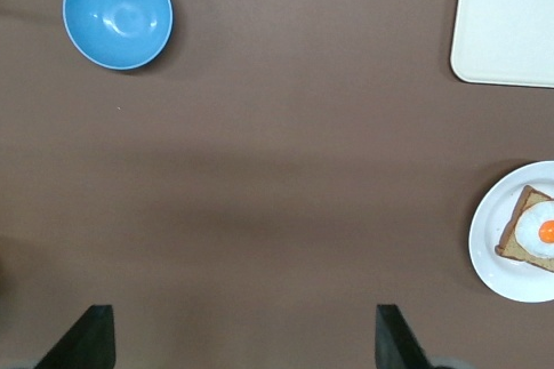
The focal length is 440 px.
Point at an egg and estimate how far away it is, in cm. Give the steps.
Location: (548, 227)
Opposite edges: (547, 201), (547, 257)
Size in pixels = 257 − 201 = 56 px
True size ≈ 8.0 cm
Depth = focal length × true size / size in pixels = 440 × 8.0 / 56 = 62.9 cm
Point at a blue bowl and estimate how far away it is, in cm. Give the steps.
Location: (117, 5)
Opposite edges: (63, 13), (171, 13)
Size in pixels = 171 − 63 = 108 px
True size ≈ 13.3 cm
Depth = focal length × true size / size in pixels = 440 × 13.3 / 108 = 54.2 cm
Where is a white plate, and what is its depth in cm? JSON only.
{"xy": [520, 281], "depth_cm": 67.2}
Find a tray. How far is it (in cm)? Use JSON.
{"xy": [546, 15], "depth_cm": 61.1}
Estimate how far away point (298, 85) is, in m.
0.62
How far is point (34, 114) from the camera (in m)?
0.62
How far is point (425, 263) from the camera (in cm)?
68.5
